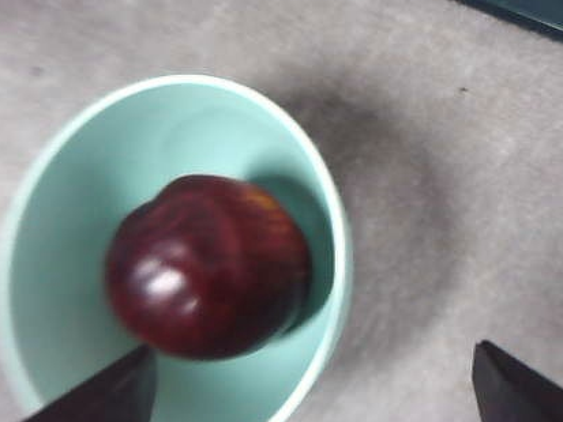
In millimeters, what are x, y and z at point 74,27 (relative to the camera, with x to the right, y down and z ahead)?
(-95, -85, 291)

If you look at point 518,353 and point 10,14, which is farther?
point 10,14

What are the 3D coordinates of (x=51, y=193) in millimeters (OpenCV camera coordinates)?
(-73, -5, 201)

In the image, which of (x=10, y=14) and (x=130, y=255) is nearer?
(x=130, y=255)

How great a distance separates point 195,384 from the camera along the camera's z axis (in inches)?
8.41

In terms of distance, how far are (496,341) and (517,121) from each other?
74 mm

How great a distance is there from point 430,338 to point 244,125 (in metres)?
0.094

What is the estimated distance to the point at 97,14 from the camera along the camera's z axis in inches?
11.31

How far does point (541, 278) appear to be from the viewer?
0.195m

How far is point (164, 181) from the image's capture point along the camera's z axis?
220 millimetres

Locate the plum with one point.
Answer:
(209, 268)

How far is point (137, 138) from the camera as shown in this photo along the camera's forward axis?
0.206 metres

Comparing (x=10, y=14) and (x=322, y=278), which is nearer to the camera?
(x=322, y=278)

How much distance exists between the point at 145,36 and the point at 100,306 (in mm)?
126

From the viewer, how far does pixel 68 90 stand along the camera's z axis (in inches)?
11.27

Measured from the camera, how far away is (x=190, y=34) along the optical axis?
10.44 inches

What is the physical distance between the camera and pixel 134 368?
11.2 centimetres

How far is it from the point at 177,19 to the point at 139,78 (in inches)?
1.19
